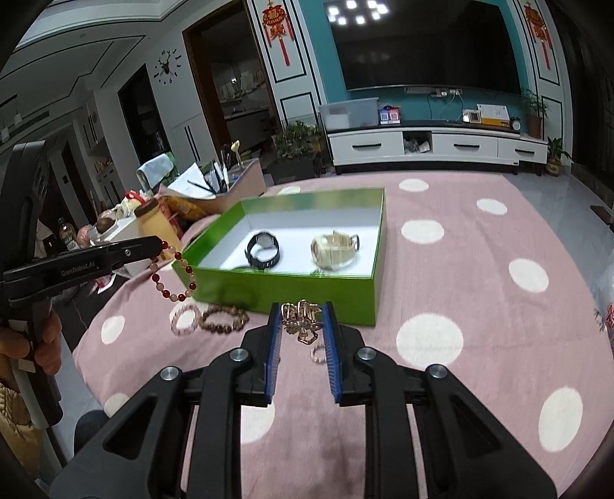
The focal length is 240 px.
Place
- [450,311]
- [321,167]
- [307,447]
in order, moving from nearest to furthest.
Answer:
[307,447] → [450,311] → [321,167]

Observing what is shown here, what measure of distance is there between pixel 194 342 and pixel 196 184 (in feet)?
1.299

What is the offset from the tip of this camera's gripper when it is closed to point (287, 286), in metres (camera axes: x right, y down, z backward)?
(-0.018, 0.001, -0.108)

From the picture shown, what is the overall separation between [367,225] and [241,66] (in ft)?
14.622

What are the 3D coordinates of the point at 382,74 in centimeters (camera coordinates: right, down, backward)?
(66.1, -147.5, -151.7)

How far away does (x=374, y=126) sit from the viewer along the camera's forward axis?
5.331 feet

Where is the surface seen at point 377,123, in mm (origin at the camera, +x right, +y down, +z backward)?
(586, -1004, -1629)

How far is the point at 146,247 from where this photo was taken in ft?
0.563

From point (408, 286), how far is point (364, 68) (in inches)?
81.15

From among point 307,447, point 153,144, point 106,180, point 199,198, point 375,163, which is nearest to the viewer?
point 307,447

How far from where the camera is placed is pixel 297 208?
0.420m

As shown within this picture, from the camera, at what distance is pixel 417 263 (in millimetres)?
298

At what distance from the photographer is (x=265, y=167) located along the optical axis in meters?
3.024

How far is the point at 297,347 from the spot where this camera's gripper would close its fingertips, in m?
0.131

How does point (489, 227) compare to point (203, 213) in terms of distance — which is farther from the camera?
point (203, 213)

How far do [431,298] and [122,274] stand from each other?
0.669 meters

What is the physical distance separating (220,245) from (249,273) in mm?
184

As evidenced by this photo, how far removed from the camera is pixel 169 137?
2.605 m

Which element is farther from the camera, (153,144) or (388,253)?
(153,144)

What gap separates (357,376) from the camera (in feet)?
0.227

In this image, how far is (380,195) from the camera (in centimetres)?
35.4

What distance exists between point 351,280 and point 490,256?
234 mm

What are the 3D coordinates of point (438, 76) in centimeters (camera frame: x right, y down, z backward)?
(112.8, -144.6, -133.9)

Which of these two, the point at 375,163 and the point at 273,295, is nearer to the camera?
the point at 273,295

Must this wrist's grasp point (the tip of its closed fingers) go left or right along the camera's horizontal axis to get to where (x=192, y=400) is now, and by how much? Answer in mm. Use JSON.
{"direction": "left", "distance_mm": 37}

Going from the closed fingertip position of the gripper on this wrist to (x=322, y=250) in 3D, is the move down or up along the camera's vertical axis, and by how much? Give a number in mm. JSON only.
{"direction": "up", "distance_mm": 35}

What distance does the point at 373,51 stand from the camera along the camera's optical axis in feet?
4.606
